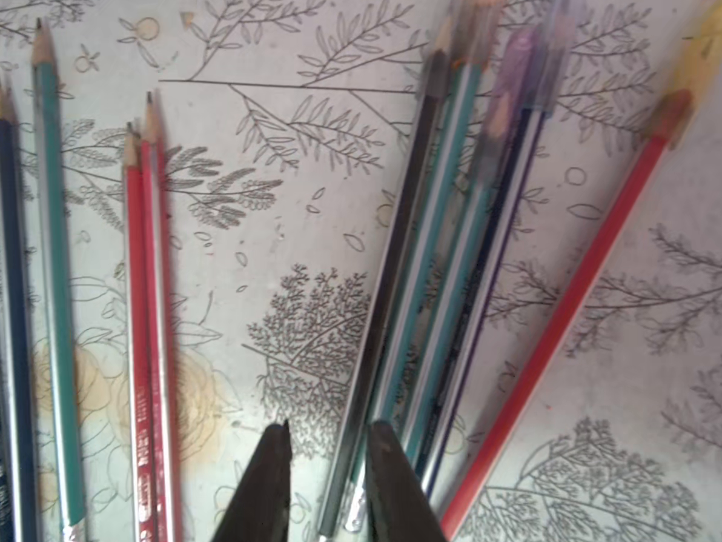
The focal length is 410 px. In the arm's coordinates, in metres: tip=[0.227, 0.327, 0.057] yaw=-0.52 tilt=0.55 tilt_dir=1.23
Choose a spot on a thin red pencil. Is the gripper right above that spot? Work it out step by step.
Thin red pencil: pixel (132, 168)
Going straight down, the gripper lands at: (341, 389)
Error right in the image ≈ -0.072 m
Error up in the image ≈ 0.070 m
Image right, in the arm's axes = (cos(yaw), sin(yaw)) = (cos(-0.52), sin(-0.52)) = (0.868, -0.497)
Image up, in the arm's axes = (-sin(yaw), cos(yaw)) = (0.497, 0.868)
Move = error right × image right + error up × image up = -0.072 × (0.868, -0.497) + 0.070 × (0.497, 0.868) = (-0.028, 0.097) m
Target = tip + move = (0.227, 0.327) + (-0.028, 0.097) = (0.199, 0.424) m
Distance to move = √((-0.028)² + 0.097²) = 0.101 m
Lined up (within 0.02 m)? 0.101 ≥ 0.02, so no
